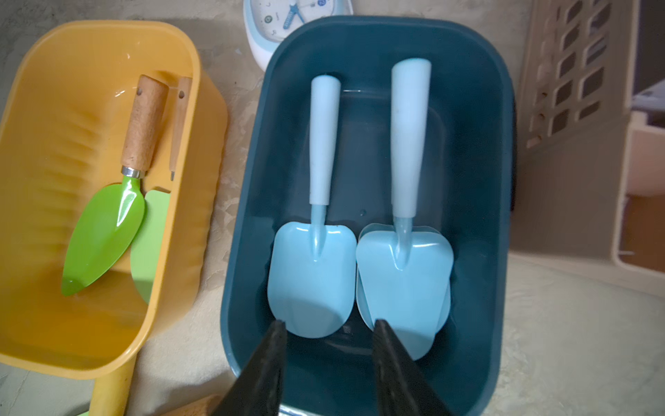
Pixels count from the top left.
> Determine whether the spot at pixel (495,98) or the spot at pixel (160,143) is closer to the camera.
spot at pixel (495,98)
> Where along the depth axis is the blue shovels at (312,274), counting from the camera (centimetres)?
19.3
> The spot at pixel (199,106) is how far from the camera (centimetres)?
18.0
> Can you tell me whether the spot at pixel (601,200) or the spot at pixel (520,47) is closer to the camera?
spot at pixel (601,200)
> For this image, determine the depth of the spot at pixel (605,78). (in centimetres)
13.3
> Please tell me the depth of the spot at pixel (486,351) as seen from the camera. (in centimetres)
13.4
